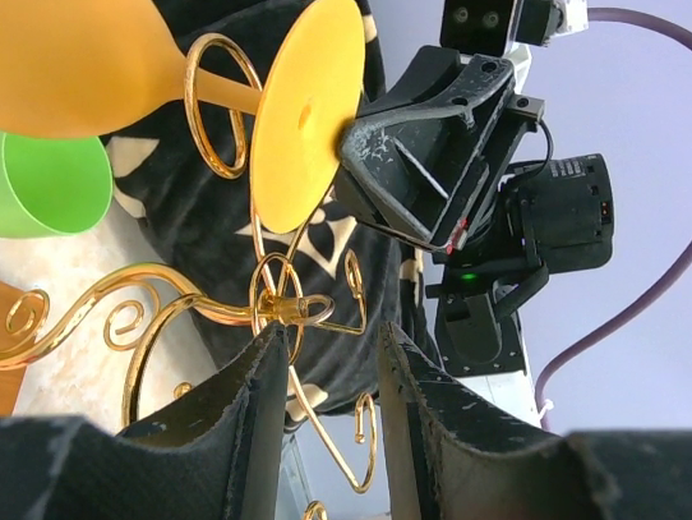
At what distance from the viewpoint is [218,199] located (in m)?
0.532

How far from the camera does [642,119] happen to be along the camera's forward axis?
593 mm

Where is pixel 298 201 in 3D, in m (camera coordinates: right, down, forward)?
(-0.016, -0.020, 0.168)

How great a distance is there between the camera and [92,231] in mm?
533

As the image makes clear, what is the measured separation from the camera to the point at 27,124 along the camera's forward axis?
0.576 feet

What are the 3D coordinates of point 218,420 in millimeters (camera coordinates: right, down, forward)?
(-20, 25, 76)

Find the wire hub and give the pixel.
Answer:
[282, 308]

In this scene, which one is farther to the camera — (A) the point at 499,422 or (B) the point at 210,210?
(B) the point at 210,210

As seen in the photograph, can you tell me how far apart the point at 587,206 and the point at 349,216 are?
30.8 centimetres

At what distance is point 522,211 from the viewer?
316mm

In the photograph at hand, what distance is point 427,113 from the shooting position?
0.720 ft

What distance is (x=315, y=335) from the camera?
59.9 cm

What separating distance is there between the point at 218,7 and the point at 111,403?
16.97 inches

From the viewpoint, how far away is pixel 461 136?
0.822 ft

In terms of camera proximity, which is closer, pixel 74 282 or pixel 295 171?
pixel 295 171

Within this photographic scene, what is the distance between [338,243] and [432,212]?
336 millimetres

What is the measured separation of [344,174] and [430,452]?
6.11 inches

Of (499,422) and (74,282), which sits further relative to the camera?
(74,282)
